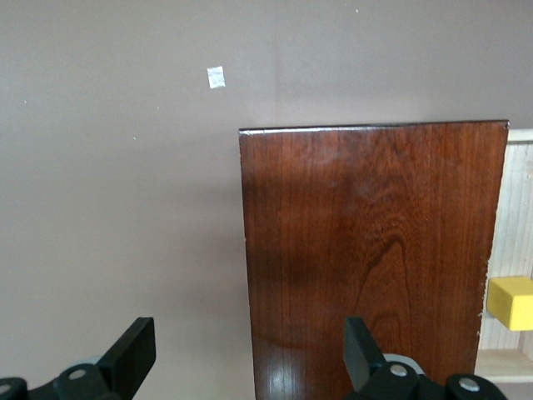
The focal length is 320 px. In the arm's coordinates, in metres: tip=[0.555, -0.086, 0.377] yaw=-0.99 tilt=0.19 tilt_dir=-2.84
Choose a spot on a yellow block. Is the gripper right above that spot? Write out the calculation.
Yellow block: pixel (510, 297)
Where the gripper would land: (268, 218)
Gap right in the picture ≈ 0.297 m
Gap up in the picture ≈ -0.120 m
Picture right, in the arm's axes = (cos(yaw), sin(yaw)) = (cos(-0.99), sin(-0.99)) = (0.549, -0.836)
Picture up, in the arm's axes = (-sin(yaw), cos(yaw)) = (0.836, 0.549)
Move = gap right × picture right + gap up × picture up = 0.297 × (0.549, -0.836) + (-0.120) × (0.836, 0.549) = (0.063, -0.314) m
Goal = tip + move = (0.555, -0.086) + (0.063, -0.314) = (0.618, -0.400) m
Length of the move = √(0.063² + (-0.314)²) = 0.320 m
Lined up (within 0.02 m)? 0.320 ≥ 0.02, so no
